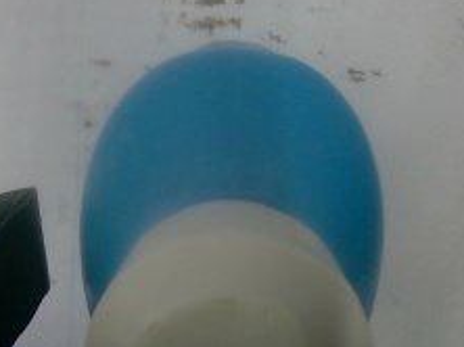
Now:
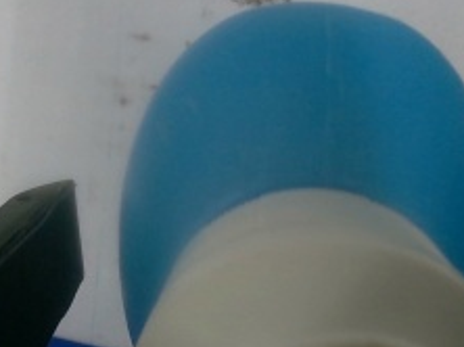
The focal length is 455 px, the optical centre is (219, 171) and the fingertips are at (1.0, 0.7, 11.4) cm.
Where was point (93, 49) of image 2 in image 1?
[55, 75]
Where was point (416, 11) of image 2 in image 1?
[355, 30]
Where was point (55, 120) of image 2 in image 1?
[21, 144]
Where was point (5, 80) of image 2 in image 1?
out of view
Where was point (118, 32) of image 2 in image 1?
[79, 59]
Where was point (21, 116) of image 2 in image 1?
out of view
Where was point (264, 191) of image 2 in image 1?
[191, 203]
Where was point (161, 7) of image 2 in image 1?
[120, 34]
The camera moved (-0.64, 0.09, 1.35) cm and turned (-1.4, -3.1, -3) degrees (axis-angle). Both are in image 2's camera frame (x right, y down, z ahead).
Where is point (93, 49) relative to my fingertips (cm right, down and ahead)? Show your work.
In image 1: (55, 75)
Lens distortion: small
Without the rotation = (55, 75) rotated by (1.4, 3.1, 3) degrees = (87, 57)
Disparity in y = 57 - 49 = 8 px, too small to triangulate
Depth ~ 21.7 cm
Right of the camera = (x - centre x) * depth / focal length = (93 - 219) * 21.7 / 455 = -6.0 cm
Down from the camera = (y - centre y) * depth / focal length = (49 - 171) * 21.7 / 455 = -5.8 cm
Offset = (right, down, depth) - fingertips = (-6.0, -5.8, 21.7) - (1.0, 0.7, 11.4) = (-7.0, -6.5, 10.3) cm
Is that point where the fingertips would close? no
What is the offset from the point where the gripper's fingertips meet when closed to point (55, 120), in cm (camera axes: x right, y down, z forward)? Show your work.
In image 1: (21, 144)
Lens distortion: small
Without the rotation = (21, 144) rotated by (1.4, 3.1, 3) degrees = (51, 124)
Disparity in x = 51 - 55 = -4 px, too small to triangulate
Depth ~ 22.9 cm
Right of the camera = (x - centre x) * depth / focal length = (55 - 219) * 22.9 / 455 = -8.3 cm
Down from the camera = (y - centre y) * depth / focal length = (120 - 171) * 22.9 / 455 = -2.6 cm
Offset = (right, down, depth) - fingertips = (-8.3, -2.6, 22.9) - (1.0, 0.7, 11.4) = (-9.3, -3.3, 11.5) cm
Is that point where the fingertips would close? no
